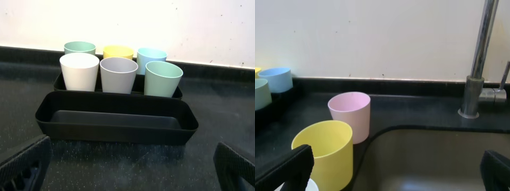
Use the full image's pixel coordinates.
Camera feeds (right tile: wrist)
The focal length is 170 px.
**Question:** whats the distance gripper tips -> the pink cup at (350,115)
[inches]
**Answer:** That's about 8.3 in.

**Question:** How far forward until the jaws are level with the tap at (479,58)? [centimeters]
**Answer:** I'd say 27.7 cm.

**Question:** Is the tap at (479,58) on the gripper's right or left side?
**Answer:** Easy: right.

